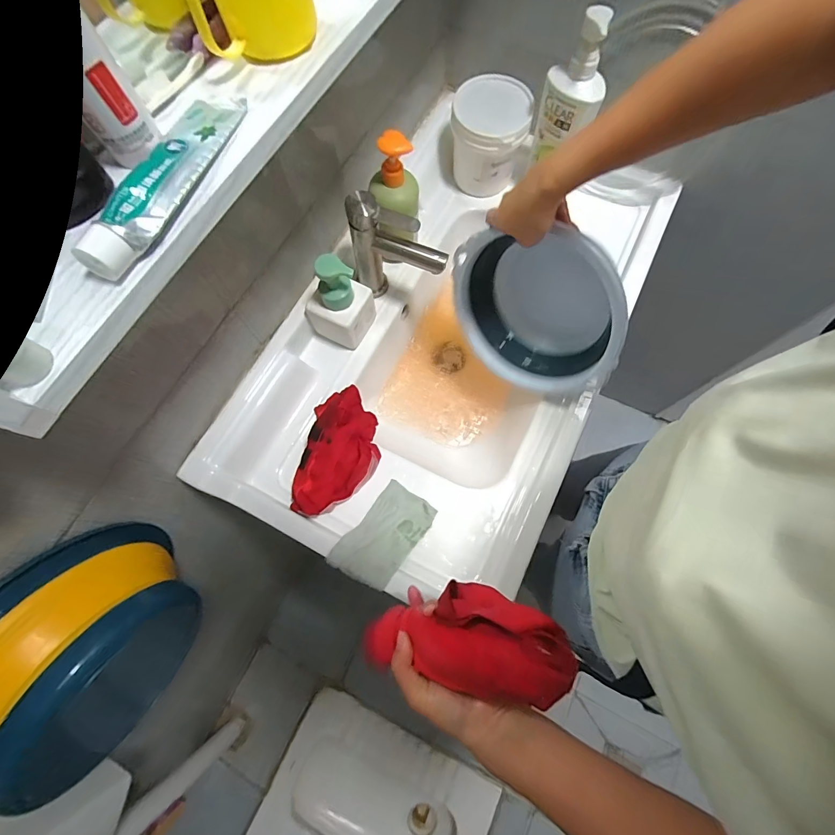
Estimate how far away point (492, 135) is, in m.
0.604
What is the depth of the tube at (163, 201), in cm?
25.7
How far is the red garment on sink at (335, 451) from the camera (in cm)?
54.9
